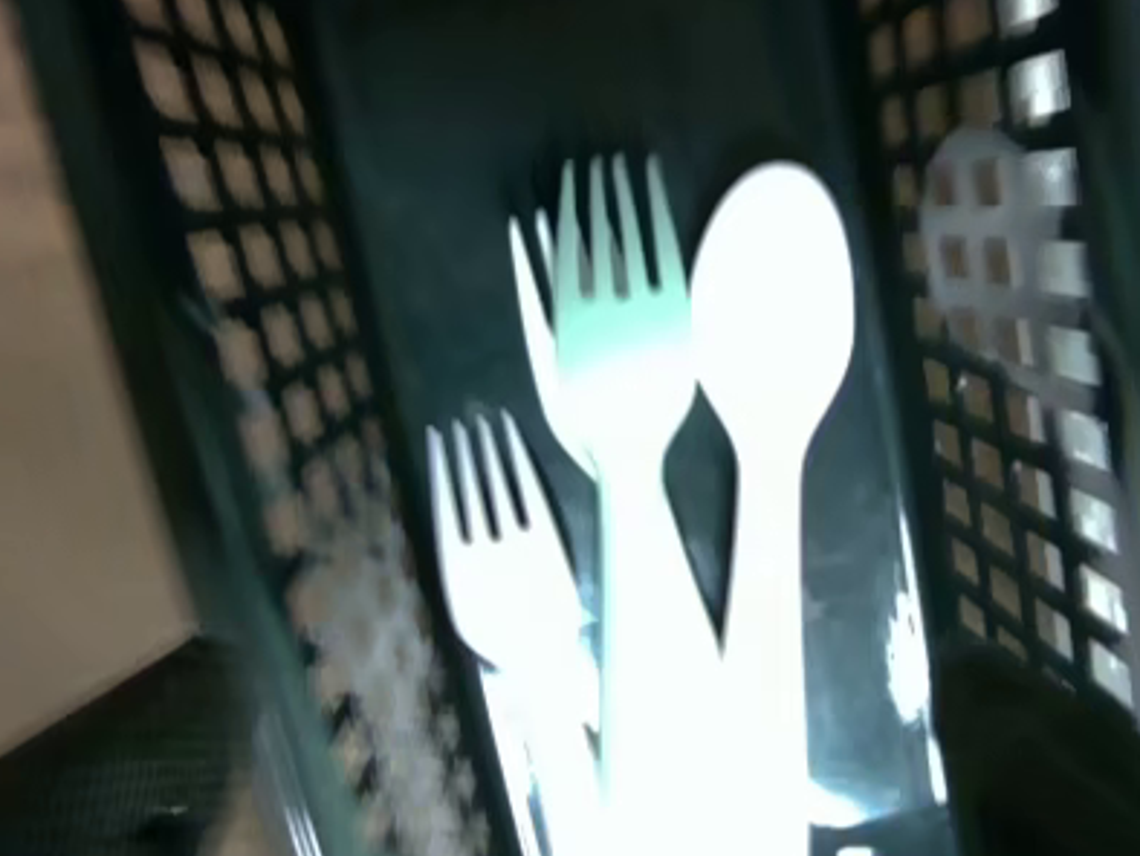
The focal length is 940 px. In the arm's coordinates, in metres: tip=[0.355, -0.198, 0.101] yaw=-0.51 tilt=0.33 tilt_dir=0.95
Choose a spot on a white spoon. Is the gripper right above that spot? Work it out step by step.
White spoon: pixel (771, 273)
Going straight down, the gripper lands at: (562, 456)
Error right in the image ~ 0.041 m
Error up in the image ~ 0.038 m
Image right, in the arm's axes = (cos(yaw), sin(yaw)) = (cos(-0.51), sin(-0.51)) = (0.873, -0.488)
Image up, in the arm's axes = (-sin(yaw), cos(yaw)) = (0.488, 0.873)
Move = error right * image right + error up * image up = 0.041 * (0.873, -0.488) + 0.038 * (0.488, 0.873) = (0.054, 0.013) m
New position = tip + move = (0.355, -0.198) + (0.054, 0.013) = (0.409, -0.185) m
Length of the move = sqrt(0.054**2 + 0.013**2) = 0.056 m
Lined up (within 0.02 m)? 0.056 >= 0.02, so no
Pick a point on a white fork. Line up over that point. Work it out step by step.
White fork: pixel (623, 316)
Going straight down, the gripper lands at: (562, 456)
Error right in the image ~ 0.012 m
Error up in the image ~ 0.030 m
Image right, in the arm's axes = (cos(yaw), sin(yaw)) = (cos(-0.51), sin(-0.51)) = (0.873, -0.488)
Image up, in the arm's axes = (-sin(yaw), cos(yaw)) = (0.488, 0.873)
Move = error right * image right + error up * image up = 0.012 * (0.873, -0.488) + 0.030 * (0.488, 0.873) = (0.025, 0.020) m
New position = tip + move = (0.355, -0.198) + (0.025, 0.020) = (0.380, -0.178) m
Length of the move = sqrt(0.025**2 + 0.020**2) = 0.032 m
Lined up already (within 0.02 m)? 0.032 >= 0.02, so no
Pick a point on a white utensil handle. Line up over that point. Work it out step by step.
White utensil handle: pixel (765, 663)
Going straight down, the gripper lands at: (562, 456)
Error right in the image ~ 0.043 m
Error up in the image ~ -0.044 m
Image right, in the arm's axes = (cos(yaw), sin(yaw)) = (cos(-0.51), sin(-0.51)) = (0.873, -0.488)
Image up, in the arm's axes = (-sin(yaw), cos(yaw)) = (0.488, 0.873)
Move = error right * image right + error up * image up = 0.043 * (0.873, -0.488) + (-0.044) * (0.488, 0.873) = (0.016, -0.059) m
New position = tip + move = (0.355, -0.198) + (0.016, -0.059) = (0.371, -0.257) m
Length of the move = sqrt(0.016**2 + (-0.059)**2) = 0.061 m
Lined up already (within 0.02 m)? 0.061 >= 0.02, so no
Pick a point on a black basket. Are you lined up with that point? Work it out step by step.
Black basket: pixel (360, 21)
Going straight down, the gripper lands at: (562, 456)
Error right in the image ~ -0.040 m
Error up in the image ~ 0.086 m
Image right, in the arm's axes = (cos(yaw), sin(yaw)) = (cos(-0.51), sin(-0.51)) = (0.873, -0.488)
Image up, in the arm's axes = (-sin(yaw), cos(yaw)) = (0.488, 0.873)
Move = error right * image right + error up * image up = -0.040 * (0.873, -0.488) + 0.086 * (0.488, 0.873) = (0.007, 0.095) m
New position = tip + move = (0.355, -0.198) + (0.007, 0.095) = (0.362, -0.103) m
Length of the move = sqrt(0.007**2 + 0.095**2) = 0.095 m
Lined up (within 0.02 m)? 0.095 >= 0.02, so no
